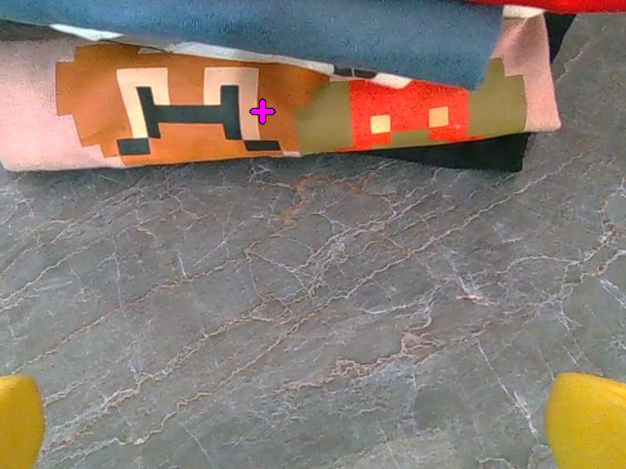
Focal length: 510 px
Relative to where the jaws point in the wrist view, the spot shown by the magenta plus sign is 0.024 m up.
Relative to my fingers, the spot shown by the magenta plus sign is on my left.
